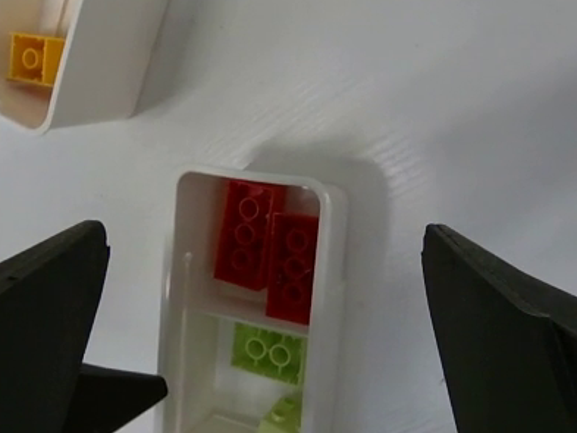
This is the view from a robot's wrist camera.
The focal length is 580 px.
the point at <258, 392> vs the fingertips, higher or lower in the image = lower
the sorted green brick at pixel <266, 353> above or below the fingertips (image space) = below
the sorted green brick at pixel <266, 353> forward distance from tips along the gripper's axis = 2 in
